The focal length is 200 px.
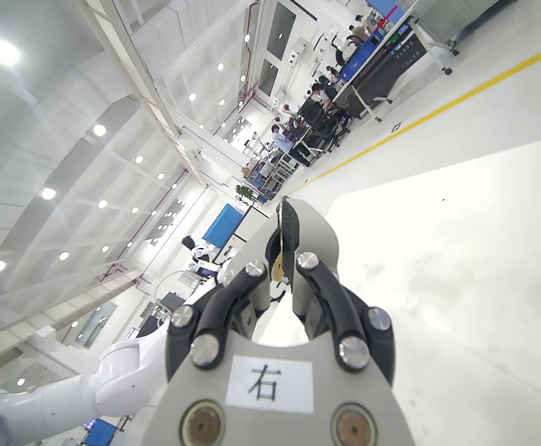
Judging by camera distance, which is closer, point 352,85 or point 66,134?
point 352,85

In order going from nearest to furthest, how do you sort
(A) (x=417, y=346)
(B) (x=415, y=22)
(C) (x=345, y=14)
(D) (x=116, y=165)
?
(A) (x=417, y=346), (B) (x=415, y=22), (D) (x=116, y=165), (C) (x=345, y=14)

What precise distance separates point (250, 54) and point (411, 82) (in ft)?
17.01

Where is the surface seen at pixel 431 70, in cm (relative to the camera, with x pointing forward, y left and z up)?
(202.3, -176.5, 145.6)

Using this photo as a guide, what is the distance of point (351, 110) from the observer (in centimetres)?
307.8

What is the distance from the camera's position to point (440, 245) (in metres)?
0.28

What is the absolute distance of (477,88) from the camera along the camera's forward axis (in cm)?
126.1

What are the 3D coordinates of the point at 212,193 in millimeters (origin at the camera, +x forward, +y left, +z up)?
(6243, 1648, 450)

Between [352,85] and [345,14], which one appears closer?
[352,85]

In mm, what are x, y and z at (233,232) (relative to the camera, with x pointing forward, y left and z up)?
(2126, 350, -257)

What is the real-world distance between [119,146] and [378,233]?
490.6cm

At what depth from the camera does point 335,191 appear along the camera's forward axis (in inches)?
99.83

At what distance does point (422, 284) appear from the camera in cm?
27.5

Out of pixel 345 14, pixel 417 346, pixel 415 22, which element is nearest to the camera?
pixel 417 346

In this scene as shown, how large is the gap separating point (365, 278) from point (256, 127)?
6.61m

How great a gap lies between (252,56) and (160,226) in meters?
5.73

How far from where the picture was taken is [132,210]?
527.3cm

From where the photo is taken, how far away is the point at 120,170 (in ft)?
13.93

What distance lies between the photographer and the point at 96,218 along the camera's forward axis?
427.3 cm

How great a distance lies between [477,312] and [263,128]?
6.77 m

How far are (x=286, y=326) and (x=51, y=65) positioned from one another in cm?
376.1

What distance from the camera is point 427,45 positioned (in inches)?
65.35

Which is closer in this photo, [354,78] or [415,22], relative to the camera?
[415,22]
